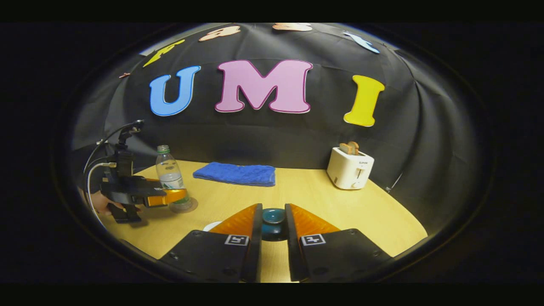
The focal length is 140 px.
Prompt: Range to the spot at (365, 94)? A rough figure will do.
Response: Approximately 0.43 meters

Prompt: Please compute the straight-line distance between the spot at (369, 103) and the spot at (323, 187). A rough figure will do.
Response: Approximately 0.47 meters

Prompt: Report the depth value at the spot at (252, 119). A rough figure will do.
Response: Approximately 0.55 meters

Prompt: Give me the difference in range between the spot at (369, 103) and the spot at (314, 225), the first being farther. A rough figure will do.
Response: Approximately 0.36 meters

Prompt: Quick one: the spot at (323, 187) or the spot at (184, 215), which is farther out from the camera?
Response: The spot at (323, 187)

Prompt: Depth to the spot at (184, 106), please. A rough figure will do.
Response: Approximately 0.49 meters

Prompt: Q: distance between the spot at (184, 106) and the spot at (365, 94)? A rough figure will do.
Response: Approximately 0.82 meters

